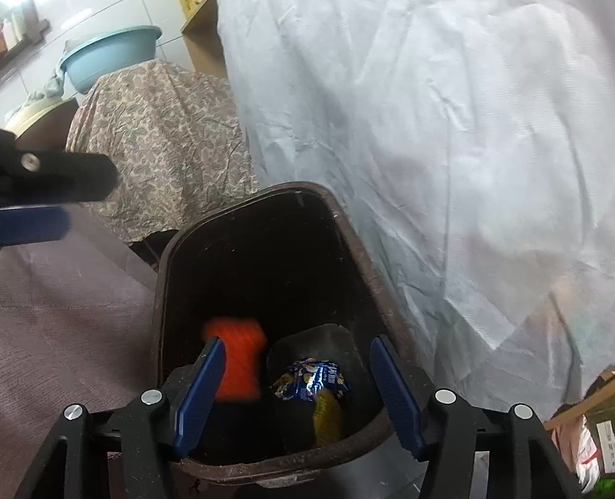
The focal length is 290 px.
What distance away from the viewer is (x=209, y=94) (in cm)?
69.9

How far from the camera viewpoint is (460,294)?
7.00 inches

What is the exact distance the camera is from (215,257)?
365 mm

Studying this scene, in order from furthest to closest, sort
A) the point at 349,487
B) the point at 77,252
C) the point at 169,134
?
1. the point at 169,134
2. the point at 349,487
3. the point at 77,252

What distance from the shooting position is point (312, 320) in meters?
0.51

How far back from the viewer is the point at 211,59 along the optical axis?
958 millimetres

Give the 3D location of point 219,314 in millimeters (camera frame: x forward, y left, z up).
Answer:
(393, 127, -94)

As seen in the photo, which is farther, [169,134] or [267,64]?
[169,134]

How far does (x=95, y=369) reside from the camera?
17.7cm

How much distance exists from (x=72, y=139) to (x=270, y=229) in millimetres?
654

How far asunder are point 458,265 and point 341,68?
19.3 centimetres

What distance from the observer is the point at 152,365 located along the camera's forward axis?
0.21 metres

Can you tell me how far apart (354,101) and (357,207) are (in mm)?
115

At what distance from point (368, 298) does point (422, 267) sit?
5.1cm

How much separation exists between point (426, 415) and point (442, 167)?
147 millimetres

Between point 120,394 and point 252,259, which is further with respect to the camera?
point 252,259

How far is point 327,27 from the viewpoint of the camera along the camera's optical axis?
209 millimetres

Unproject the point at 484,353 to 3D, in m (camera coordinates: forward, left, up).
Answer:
(0.168, -0.128, -0.073)

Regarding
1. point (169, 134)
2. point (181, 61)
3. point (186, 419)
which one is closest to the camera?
point (186, 419)

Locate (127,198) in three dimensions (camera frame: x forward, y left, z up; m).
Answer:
(0.701, 0.516, 0.155)

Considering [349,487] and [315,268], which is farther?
[349,487]

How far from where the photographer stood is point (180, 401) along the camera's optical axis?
6.9 cm

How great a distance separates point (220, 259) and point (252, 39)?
13.56 inches
